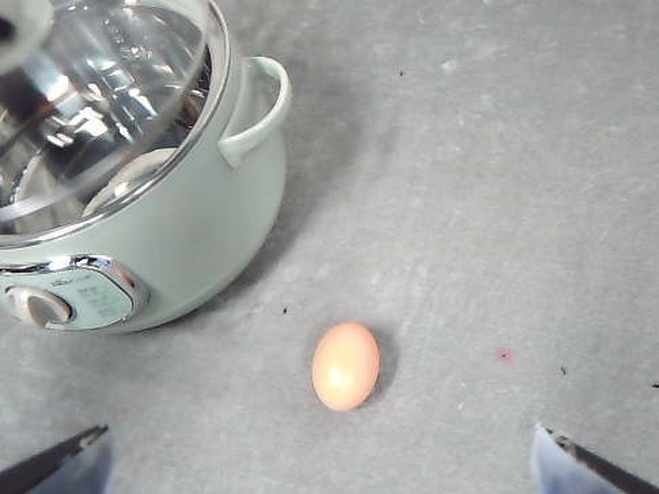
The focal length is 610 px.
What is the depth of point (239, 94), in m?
0.38
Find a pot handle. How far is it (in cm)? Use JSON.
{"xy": [237, 145], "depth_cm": 36.8}
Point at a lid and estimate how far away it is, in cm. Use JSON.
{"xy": [22, 135], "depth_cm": 46.3}
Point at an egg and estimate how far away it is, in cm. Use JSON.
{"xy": [345, 365], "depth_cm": 37.9}
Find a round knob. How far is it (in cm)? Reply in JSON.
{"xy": [41, 308], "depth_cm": 38.3}
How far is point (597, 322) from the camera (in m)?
0.39
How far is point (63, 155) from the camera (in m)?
0.48
